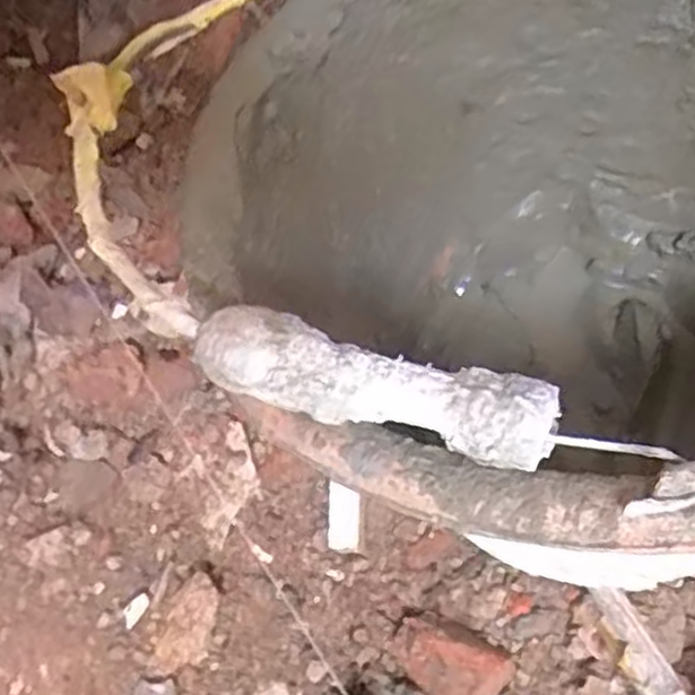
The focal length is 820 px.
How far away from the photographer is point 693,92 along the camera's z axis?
355 millimetres

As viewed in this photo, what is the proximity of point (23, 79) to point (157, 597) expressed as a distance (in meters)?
0.34

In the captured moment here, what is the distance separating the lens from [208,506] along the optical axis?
44.3 cm

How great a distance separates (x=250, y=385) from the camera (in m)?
0.20

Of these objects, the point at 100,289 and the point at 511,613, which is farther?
the point at 100,289

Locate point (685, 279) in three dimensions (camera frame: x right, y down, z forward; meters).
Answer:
(0.175, -0.035, 0.408)

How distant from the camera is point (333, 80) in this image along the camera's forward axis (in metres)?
0.32

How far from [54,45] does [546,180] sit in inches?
13.99

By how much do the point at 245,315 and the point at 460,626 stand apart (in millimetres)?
257

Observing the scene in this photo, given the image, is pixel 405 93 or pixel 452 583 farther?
pixel 452 583

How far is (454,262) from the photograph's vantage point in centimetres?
42.3

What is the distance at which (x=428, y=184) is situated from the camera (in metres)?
0.38

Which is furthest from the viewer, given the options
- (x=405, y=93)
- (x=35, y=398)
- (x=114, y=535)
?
(x=35, y=398)

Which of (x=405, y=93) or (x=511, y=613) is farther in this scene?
(x=511, y=613)

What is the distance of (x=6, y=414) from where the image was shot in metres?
0.49

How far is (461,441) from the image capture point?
19.3 cm

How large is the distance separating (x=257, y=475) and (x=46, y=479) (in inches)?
4.44

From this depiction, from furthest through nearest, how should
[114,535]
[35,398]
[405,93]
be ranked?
[35,398] > [114,535] > [405,93]

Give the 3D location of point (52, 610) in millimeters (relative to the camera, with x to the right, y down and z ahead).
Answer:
(-143, 132, 431)

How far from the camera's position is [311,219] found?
12.87 inches

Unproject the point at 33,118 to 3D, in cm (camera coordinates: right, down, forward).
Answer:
(-18.4, -13.6, 55.8)

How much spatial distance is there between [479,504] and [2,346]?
0.38 metres

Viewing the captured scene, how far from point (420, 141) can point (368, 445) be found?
187 mm
